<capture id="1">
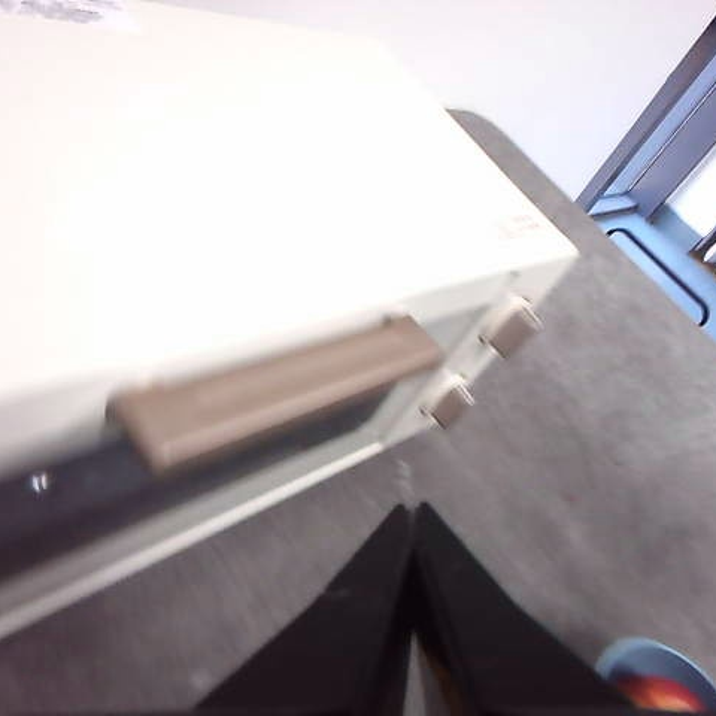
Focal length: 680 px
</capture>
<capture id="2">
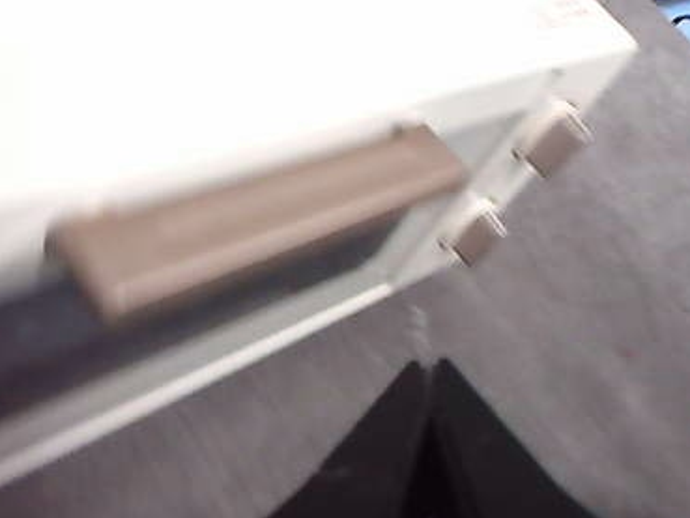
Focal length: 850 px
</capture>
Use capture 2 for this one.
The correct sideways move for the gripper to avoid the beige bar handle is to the right.
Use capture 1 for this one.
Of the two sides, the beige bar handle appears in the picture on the left.
